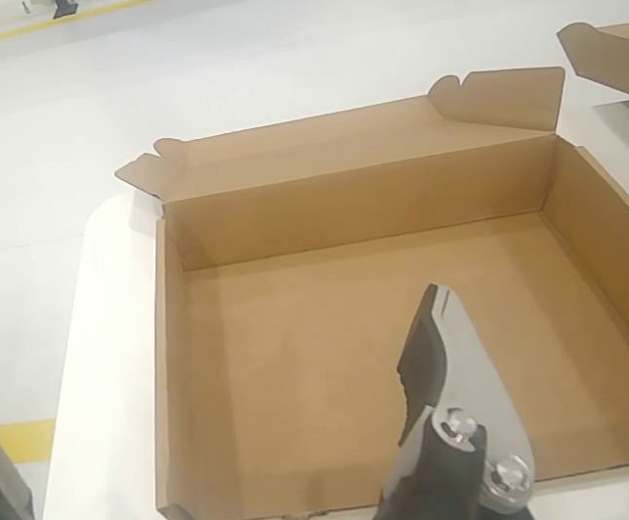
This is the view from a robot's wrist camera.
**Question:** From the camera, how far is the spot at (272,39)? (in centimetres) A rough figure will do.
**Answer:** 221 cm.

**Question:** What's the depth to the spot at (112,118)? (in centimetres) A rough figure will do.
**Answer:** 192 cm.

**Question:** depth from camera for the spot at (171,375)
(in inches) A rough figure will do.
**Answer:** 11 in.

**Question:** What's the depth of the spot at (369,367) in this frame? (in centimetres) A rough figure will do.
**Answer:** 35 cm.

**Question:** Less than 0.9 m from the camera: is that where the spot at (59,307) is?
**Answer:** Nope.

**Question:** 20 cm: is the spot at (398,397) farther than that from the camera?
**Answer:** Yep.

